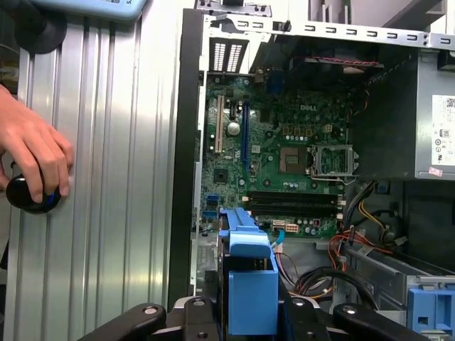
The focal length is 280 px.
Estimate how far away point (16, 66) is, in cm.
125.4
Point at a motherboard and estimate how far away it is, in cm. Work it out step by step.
Location: (272, 143)
Edges: (271, 233), (279, 89)
Apparent size = √((279 - 271)² + (233 - 89)²) = 144 px
Actual size ≈ 22.5 cm
Depth = focal length · actual size / apparent size = 280 · 22.5 / 144 = 43.8 cm
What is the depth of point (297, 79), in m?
0.358
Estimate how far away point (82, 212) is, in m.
0.433
